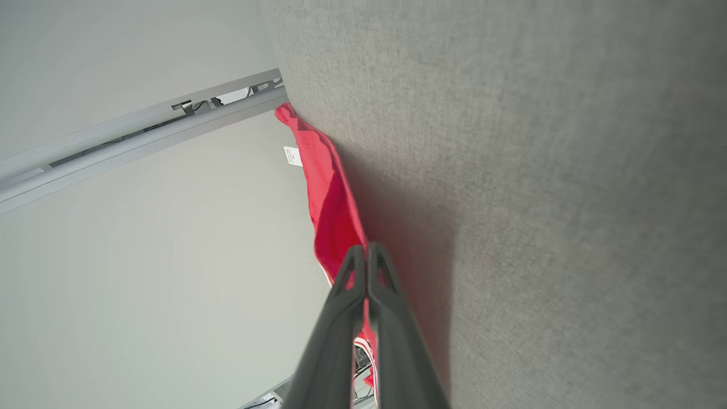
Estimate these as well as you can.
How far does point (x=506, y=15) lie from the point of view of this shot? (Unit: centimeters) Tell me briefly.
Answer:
Looks like 6.1 cm.
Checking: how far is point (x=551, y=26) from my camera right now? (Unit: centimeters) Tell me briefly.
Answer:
5.5 cm.
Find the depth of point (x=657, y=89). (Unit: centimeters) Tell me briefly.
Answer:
Roughly 4.5 cm from the viewpoint.
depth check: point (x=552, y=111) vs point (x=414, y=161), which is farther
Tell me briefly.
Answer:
Looks like point (x=414, y=161).
